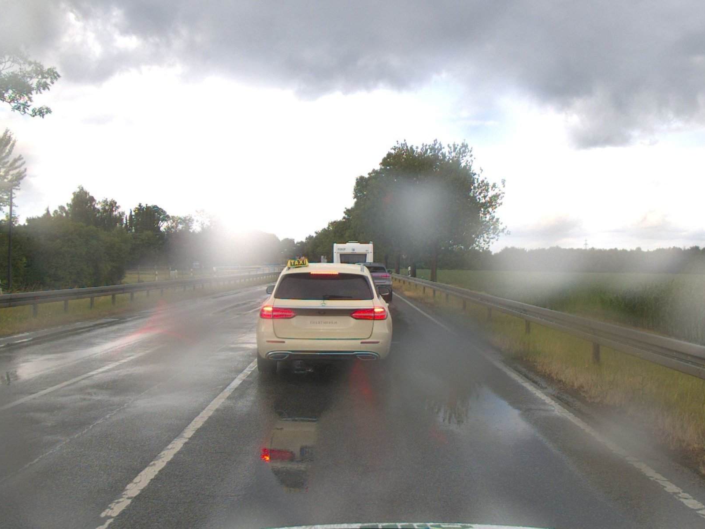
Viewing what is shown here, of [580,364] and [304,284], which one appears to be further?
[580,364]

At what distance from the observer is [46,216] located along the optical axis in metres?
53.7

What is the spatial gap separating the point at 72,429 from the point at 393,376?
401cm

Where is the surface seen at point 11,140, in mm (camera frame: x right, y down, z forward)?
(-26612, -9243, 56480)

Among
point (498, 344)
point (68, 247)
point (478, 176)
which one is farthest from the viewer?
point (478, 176)

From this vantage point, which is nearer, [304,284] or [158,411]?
[158,411]

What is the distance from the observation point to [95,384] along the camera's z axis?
9.03 meters

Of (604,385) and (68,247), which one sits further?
(68,247)

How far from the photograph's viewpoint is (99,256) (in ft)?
179

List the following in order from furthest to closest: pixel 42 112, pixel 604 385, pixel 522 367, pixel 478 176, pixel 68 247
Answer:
pixel 478 176 → pixel 68 247 → pixel 42 112 → pixel 522 367 → pixel 604 385

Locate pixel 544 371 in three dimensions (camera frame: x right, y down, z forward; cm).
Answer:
(269, 142, 987)

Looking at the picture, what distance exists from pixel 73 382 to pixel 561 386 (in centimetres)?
617

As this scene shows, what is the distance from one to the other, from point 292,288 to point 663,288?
22031 mm

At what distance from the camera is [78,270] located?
172ft

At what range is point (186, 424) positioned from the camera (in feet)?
22.4

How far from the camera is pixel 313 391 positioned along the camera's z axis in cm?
1007

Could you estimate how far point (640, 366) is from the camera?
33.0 ft

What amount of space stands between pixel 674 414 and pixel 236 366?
6060 millimetres

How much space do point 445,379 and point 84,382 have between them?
461 centimetres

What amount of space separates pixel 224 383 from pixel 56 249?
147 ft

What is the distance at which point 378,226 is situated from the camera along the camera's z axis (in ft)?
243

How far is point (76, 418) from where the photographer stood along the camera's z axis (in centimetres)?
702

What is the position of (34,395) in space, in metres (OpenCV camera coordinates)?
(-3.69, 1.45, 8.41)
